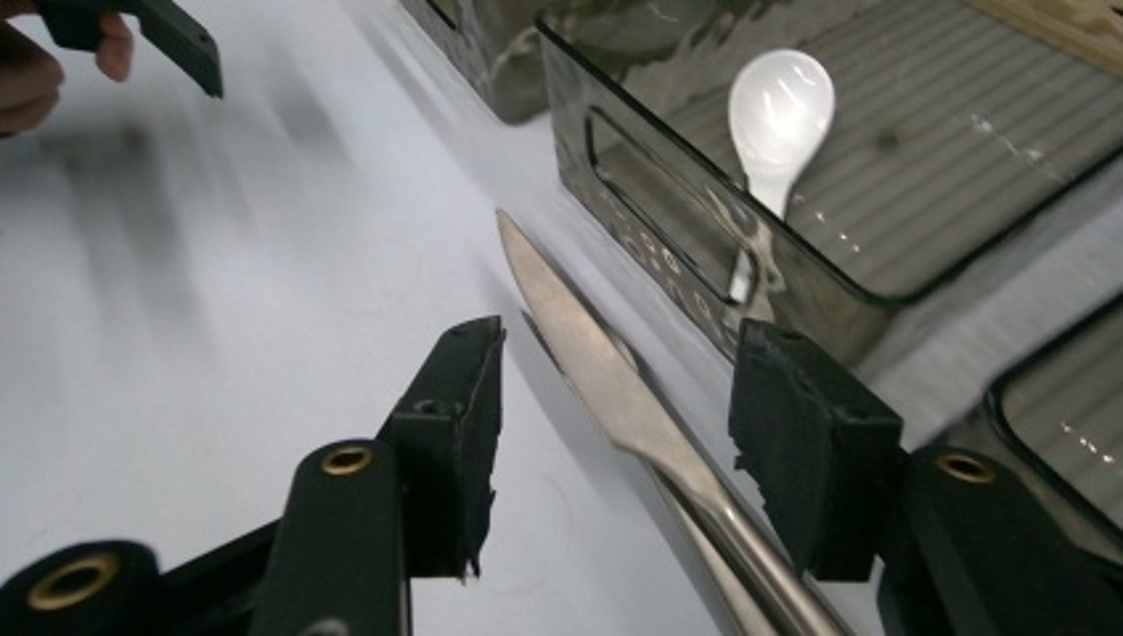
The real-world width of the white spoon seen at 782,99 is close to 41 mm.
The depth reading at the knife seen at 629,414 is 186 mm.
